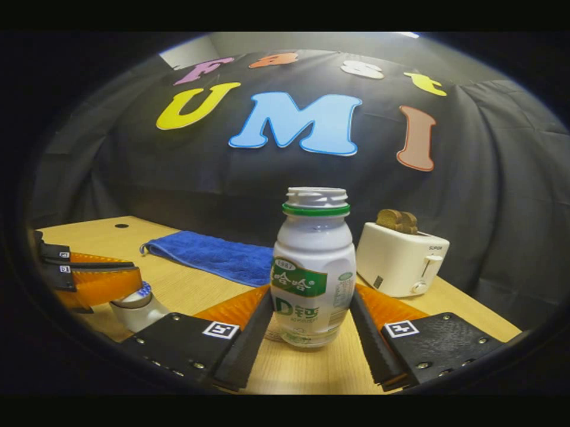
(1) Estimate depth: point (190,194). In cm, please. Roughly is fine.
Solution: 51 cm
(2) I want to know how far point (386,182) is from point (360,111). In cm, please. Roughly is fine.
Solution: 26 cm
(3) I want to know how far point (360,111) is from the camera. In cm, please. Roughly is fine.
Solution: 40 cm
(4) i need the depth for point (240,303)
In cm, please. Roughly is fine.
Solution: 11 cm
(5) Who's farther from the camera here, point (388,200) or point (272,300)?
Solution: point (388,200)
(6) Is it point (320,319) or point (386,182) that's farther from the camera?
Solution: point (386,182)
